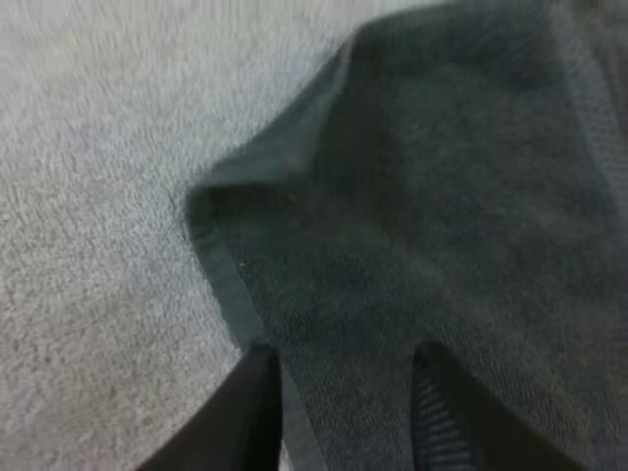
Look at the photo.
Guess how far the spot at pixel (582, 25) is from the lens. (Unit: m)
About 0.286 m

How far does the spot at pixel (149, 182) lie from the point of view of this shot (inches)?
About 8.7 in

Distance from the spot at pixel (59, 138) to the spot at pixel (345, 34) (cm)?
About 12.0 cm

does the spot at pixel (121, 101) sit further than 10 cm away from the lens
Yes

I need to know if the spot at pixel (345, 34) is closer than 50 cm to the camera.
Yes

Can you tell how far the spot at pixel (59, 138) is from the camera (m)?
About 0.213 m

